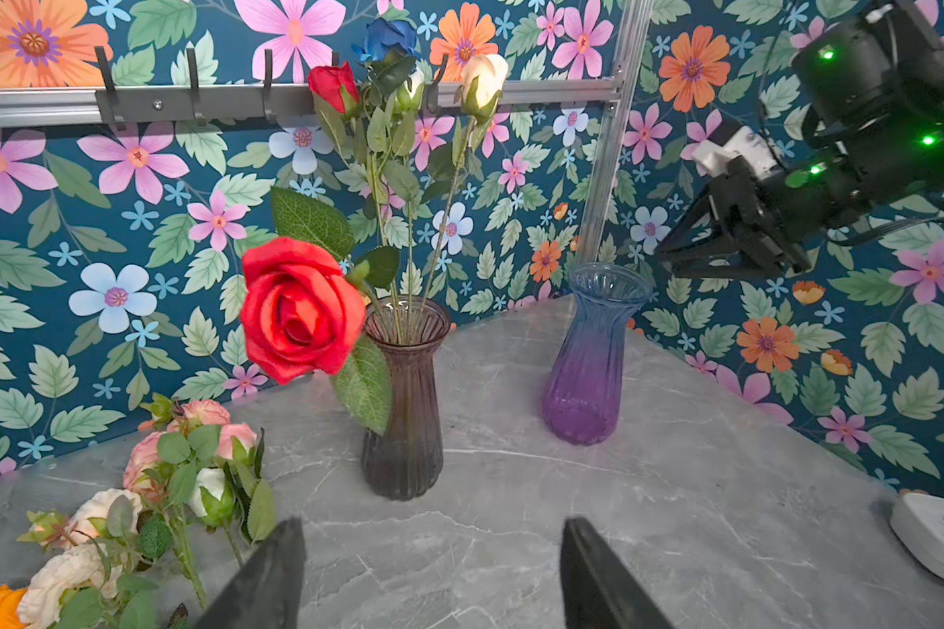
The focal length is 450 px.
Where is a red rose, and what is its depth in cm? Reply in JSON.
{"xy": [329, 80], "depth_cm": 48.9}
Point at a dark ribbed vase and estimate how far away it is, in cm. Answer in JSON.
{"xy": [405, 452], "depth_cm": 51.4}
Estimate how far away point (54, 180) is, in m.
0.47
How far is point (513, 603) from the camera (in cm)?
44.9
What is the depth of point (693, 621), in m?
0.44
